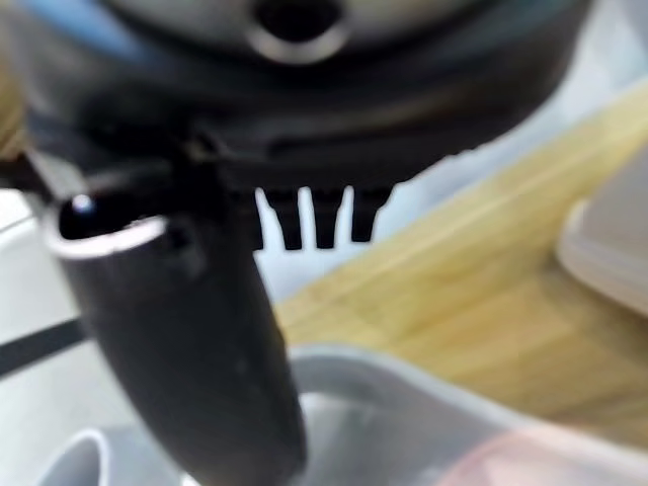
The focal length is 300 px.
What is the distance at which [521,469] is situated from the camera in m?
0.12

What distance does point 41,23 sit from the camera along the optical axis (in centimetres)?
3.9

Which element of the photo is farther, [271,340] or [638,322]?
[638,322]

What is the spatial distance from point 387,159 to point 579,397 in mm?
133

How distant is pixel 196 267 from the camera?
0.06 m

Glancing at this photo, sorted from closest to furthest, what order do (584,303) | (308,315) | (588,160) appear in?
(584,303) < (588,160) < (308,315)

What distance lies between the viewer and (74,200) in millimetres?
49

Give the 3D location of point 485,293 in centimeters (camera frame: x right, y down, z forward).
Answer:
(11.0, 2.8, 20.8)

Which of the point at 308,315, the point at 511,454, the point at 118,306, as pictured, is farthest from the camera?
the point at 308,315

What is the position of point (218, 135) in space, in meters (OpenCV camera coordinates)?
(-0.018, -0.020, 0.052)

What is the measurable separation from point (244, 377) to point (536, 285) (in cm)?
19.0

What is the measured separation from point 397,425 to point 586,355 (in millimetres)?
93

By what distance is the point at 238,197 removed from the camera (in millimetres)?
72

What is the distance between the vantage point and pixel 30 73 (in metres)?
0.04

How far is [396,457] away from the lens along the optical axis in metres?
0.15

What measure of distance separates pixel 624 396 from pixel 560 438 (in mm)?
28

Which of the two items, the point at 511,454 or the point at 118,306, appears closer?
the point at 118,306

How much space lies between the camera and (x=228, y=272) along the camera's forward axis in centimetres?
5.8

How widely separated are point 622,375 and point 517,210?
117 millimetres

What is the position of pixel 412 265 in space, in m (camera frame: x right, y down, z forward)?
(0.066, 0.010, 0.226)

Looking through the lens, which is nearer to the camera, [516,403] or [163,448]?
[163,448]

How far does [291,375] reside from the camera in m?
0.07
